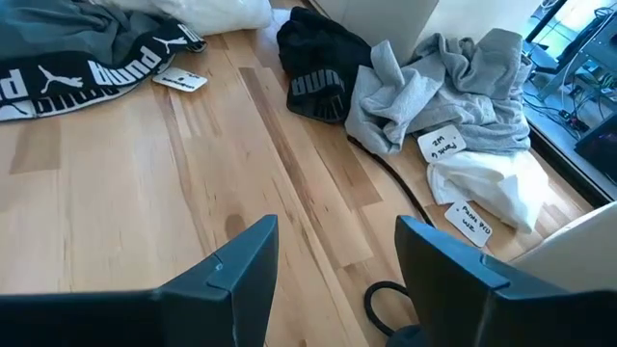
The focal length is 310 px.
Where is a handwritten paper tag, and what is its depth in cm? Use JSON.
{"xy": [442, 143], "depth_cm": 37.0}
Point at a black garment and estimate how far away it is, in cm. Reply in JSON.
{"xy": [322, 54], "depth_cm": 38.3}
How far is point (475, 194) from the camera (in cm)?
34.5
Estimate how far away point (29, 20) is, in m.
0.284
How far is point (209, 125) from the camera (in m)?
0.322
